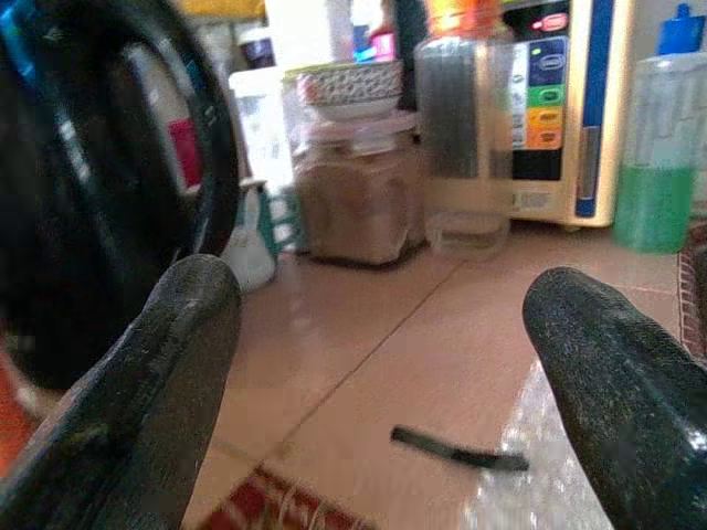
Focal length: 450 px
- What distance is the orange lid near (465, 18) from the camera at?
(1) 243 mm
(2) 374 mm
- 2
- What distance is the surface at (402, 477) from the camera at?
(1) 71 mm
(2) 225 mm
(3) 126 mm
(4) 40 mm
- 2
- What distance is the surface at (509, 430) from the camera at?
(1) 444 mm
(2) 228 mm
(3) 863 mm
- 2
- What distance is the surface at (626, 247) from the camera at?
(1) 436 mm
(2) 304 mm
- 1
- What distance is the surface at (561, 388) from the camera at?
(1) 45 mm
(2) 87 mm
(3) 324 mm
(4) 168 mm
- 2
